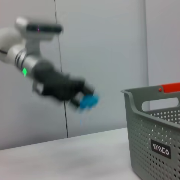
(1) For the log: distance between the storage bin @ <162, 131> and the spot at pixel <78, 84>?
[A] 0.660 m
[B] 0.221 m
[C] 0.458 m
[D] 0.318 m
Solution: [B]
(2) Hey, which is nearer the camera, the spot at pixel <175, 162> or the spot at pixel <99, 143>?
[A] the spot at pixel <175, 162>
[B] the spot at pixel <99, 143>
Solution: [A]
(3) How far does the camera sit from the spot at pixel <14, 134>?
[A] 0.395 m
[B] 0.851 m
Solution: [B]
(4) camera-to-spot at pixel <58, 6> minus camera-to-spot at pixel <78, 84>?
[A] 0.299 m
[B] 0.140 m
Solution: [A]
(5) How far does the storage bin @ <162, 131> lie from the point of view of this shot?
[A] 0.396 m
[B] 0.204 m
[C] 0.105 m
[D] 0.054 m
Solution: [A]
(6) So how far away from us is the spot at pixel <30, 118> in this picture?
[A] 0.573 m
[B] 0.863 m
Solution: [B]
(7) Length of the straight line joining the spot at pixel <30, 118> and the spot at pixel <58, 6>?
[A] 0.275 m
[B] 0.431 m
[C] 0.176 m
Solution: [B]
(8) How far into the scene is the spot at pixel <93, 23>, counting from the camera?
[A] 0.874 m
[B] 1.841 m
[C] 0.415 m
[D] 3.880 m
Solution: [A]
